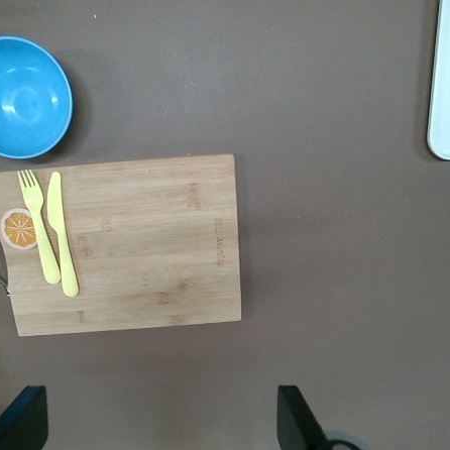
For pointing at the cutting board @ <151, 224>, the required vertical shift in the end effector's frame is up.
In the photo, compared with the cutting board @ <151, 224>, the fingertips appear lower.
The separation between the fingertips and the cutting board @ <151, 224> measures 38.2 centimetres.
